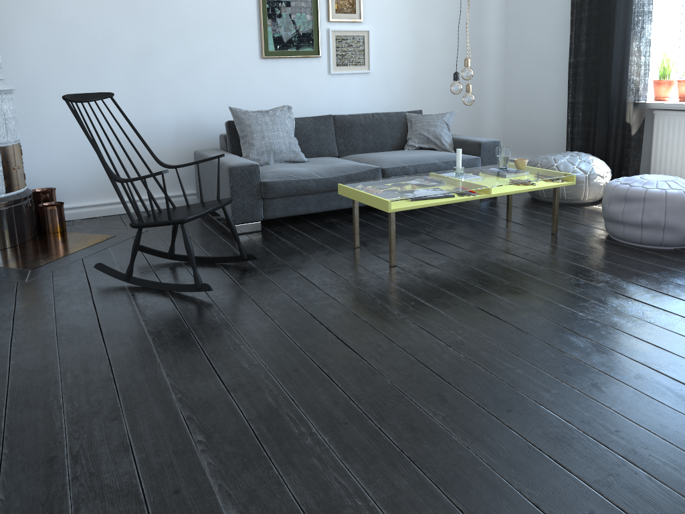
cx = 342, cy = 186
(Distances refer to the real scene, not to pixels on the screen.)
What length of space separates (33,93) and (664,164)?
499 centimetres

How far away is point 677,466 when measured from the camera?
5.27 feet

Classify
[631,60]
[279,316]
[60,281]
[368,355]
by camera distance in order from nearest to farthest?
[368,355] → [279,316] → [60,281] → [631,60]

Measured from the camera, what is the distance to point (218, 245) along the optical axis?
150 inches

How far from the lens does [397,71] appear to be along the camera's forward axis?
18.9 feet

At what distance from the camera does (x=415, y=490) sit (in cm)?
154

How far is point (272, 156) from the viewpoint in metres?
4.54

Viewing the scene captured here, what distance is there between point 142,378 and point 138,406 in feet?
0.63

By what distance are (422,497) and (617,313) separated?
151 centimetres

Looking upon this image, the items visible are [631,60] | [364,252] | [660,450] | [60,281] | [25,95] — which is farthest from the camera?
[631,60]

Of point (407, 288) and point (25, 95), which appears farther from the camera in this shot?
point (25, 95)

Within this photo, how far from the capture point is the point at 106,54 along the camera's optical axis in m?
4.54

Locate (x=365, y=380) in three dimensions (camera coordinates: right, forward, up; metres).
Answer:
(0.08, 2.10, -0.69)

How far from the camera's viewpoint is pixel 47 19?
433cm

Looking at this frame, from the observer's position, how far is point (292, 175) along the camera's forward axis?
4207 mm

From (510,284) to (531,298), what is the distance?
0.19 meters

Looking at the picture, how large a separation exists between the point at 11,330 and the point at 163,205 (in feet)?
7.73

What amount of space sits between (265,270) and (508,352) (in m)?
1.49

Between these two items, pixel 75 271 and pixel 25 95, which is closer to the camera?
pixel 75 271

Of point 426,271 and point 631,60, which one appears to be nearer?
point 426,271

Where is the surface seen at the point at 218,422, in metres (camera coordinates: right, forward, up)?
(-0.39, 1.87, -0.75)

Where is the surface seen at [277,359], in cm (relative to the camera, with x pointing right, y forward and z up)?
(-25, 227, -66)

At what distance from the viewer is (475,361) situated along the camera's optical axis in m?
2.21
